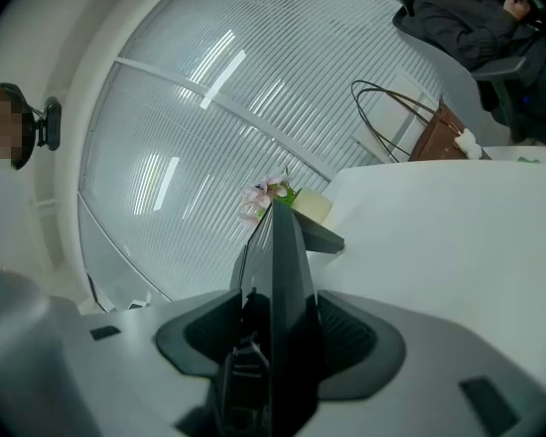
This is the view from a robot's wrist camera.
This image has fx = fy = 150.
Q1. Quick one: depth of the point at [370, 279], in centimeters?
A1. ~11.4 centimeters.

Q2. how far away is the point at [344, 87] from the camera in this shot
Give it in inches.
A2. ~15.0 inches.

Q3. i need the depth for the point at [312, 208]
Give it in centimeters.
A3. ~30.0 centimeters.

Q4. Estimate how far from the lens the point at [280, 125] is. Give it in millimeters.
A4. ~454 millimeters.

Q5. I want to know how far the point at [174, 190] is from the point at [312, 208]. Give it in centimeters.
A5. ~58.5 centimeters.

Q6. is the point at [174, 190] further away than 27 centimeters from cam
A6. Yes.

